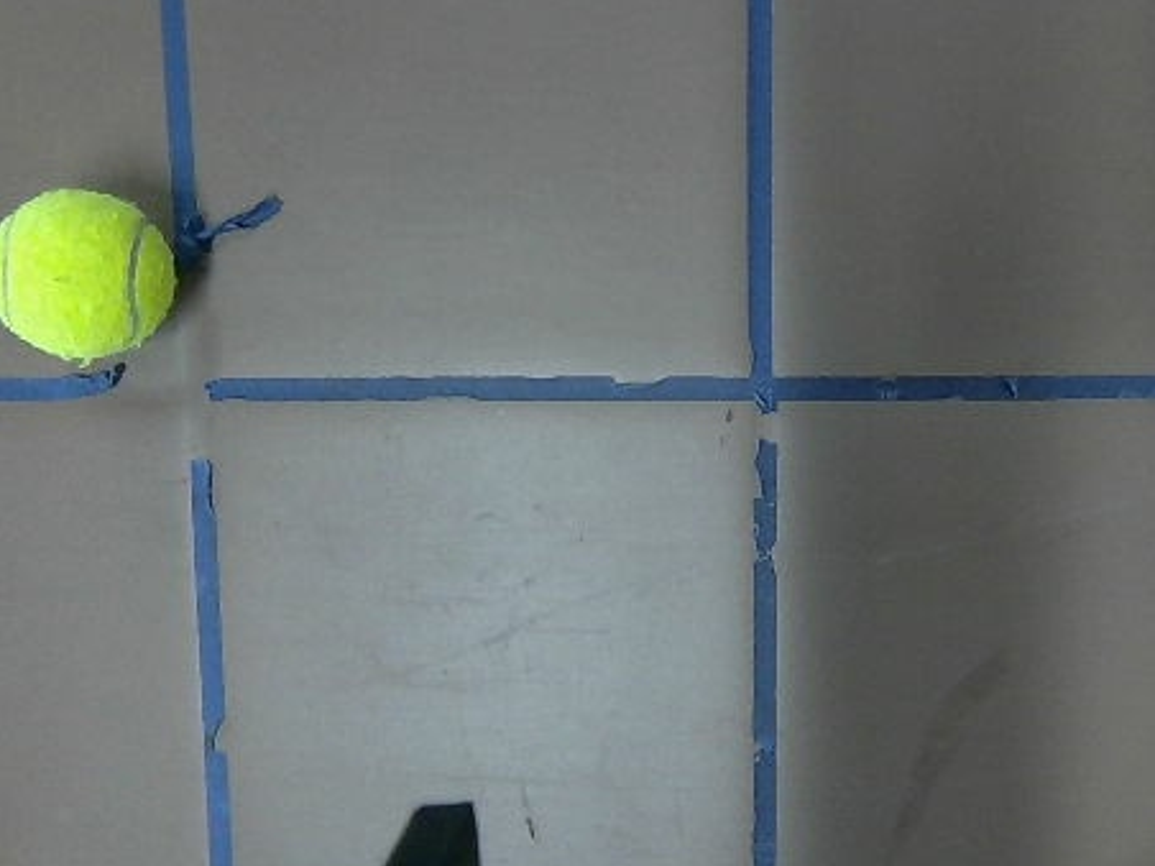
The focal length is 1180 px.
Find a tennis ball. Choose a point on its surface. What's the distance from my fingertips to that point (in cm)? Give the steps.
Where the fingertips would meet: at (832, 828), depth ≈ 16.0 cm
Tennis ball: at (77, 277), depth ≈ 44.3 cm
Forward = object depth − fingertip depth = 44.3 − 16.0 = 28.3 cm
Right of the fingertips ≈ -26.0 cm
Down from the fingertips ≈ -10.5 cm
Distance = √(forward² + right² + down²) = √(28.3² + (-26.0)² + (-10.5)²) = 39.8 cm
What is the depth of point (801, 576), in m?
0.508
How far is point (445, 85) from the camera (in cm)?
48.8
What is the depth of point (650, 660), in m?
0.514
